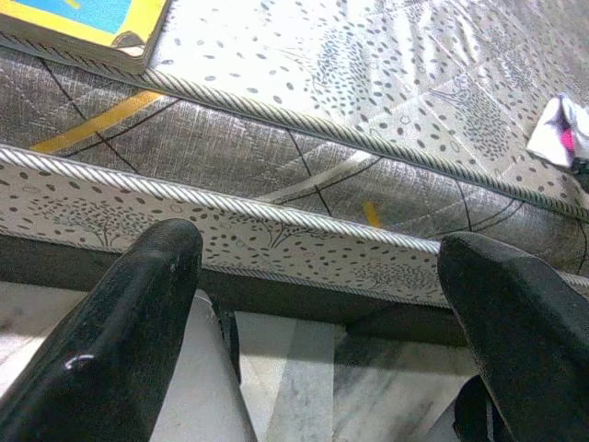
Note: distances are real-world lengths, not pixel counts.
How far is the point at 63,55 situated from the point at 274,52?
0.453ft

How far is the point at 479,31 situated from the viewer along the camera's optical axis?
16.63 inches

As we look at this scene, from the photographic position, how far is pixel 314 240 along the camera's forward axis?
1.033ft

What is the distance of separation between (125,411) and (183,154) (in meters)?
0.200

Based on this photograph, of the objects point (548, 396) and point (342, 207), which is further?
point (342, 207)

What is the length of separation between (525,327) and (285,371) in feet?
1.890

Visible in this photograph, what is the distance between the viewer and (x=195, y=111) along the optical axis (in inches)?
9.18

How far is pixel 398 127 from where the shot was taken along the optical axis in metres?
0.293

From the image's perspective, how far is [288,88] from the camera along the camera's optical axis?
0.263 meters

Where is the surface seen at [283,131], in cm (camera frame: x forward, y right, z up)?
(25.0, -0.9, 6.1)

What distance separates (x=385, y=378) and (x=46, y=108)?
0.637 meters

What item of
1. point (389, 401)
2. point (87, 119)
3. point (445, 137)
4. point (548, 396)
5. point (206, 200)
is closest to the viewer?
point (548, 396)

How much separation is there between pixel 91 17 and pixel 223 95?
0.080m

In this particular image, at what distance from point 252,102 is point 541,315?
0.705 ft

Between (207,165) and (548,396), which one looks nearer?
(548,396)

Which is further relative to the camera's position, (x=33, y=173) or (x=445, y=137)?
(x=445, y=137)

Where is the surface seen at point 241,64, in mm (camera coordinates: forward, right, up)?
(258, -39, 109)

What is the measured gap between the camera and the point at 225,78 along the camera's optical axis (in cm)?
24.6

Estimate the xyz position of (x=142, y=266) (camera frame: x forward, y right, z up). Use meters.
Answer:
(0.070, -0.029, -0.008)

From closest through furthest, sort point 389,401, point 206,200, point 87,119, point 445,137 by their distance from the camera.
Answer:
point 87,119, point 206,200, point 445,137, point 389,401

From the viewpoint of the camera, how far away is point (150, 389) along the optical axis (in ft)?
0.227

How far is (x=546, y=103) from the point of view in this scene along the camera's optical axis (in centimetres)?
40.0

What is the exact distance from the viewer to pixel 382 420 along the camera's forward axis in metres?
0.629
